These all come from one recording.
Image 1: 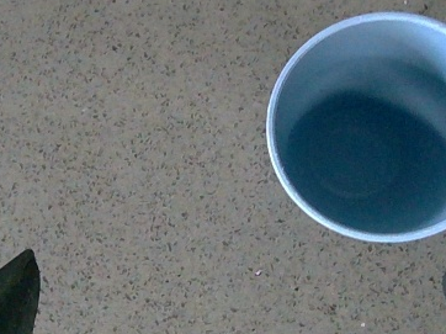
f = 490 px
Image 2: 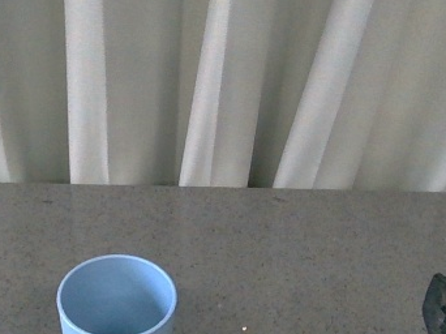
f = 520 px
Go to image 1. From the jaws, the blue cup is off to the right as seen in the photo.
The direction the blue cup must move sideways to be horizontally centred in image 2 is right.
